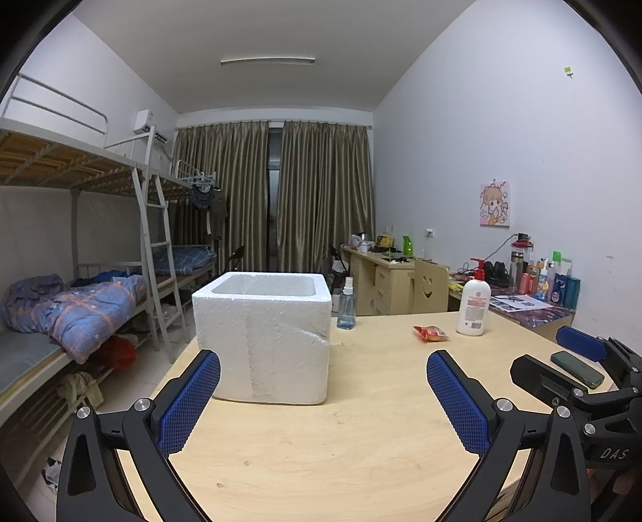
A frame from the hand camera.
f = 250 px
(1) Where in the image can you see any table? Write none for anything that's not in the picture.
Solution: <361, 442>
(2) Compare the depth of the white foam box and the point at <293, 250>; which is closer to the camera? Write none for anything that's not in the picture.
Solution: I'd say the white foam box.
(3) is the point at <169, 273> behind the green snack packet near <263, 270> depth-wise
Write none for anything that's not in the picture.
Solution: none
